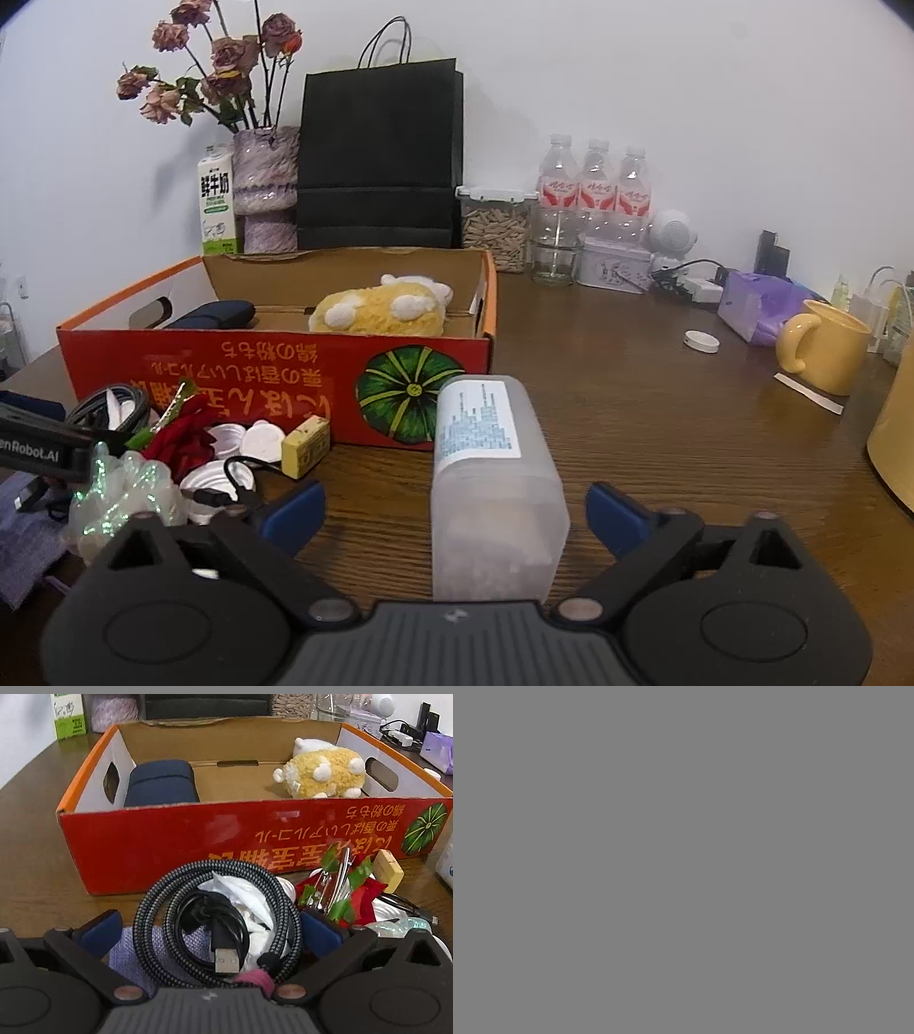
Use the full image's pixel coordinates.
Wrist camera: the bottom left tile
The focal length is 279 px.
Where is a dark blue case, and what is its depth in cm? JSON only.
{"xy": [161, 784], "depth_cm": 26.5}
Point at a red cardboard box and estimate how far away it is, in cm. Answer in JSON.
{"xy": [250, 847], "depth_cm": 17.7}
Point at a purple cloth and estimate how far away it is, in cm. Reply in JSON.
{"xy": [123, 960], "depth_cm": 14.7}
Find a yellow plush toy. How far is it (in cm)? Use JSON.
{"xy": [321, 772], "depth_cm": 26.0}
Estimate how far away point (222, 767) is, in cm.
37.1
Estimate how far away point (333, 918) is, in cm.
13.5
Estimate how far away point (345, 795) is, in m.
0.278
